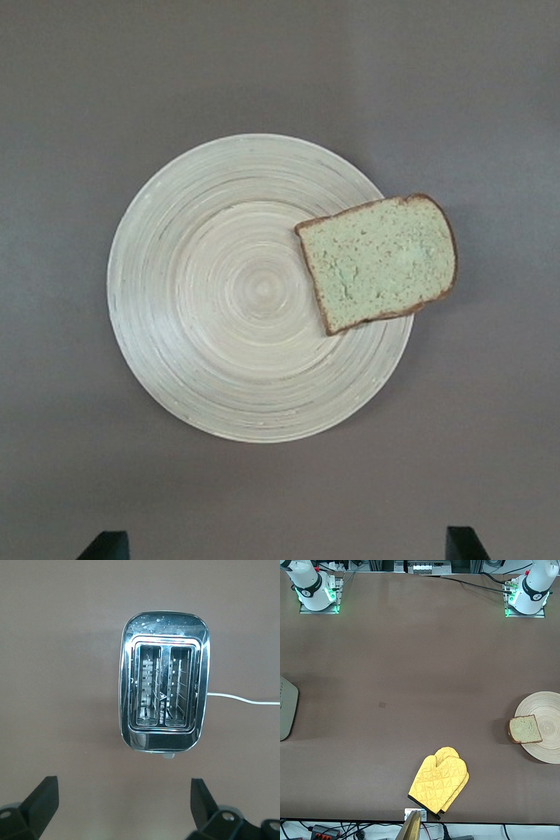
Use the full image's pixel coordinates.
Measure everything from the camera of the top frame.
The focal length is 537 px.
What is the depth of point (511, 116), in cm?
55.1
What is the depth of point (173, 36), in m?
0.54
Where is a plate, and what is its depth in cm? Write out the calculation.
Position in the image: (217, 297)
Opposite edges: (215, 141), (291, 439)
Size in pixels = √((291 − 215)² + (439 − 141)²) = 308 px
Actual size ≈ 30.4 cm
Depth = focal length × actual size ÷ size in pixels = 537 × 30.4 ÷ 308 = 53.0 cm
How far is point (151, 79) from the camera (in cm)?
54.1
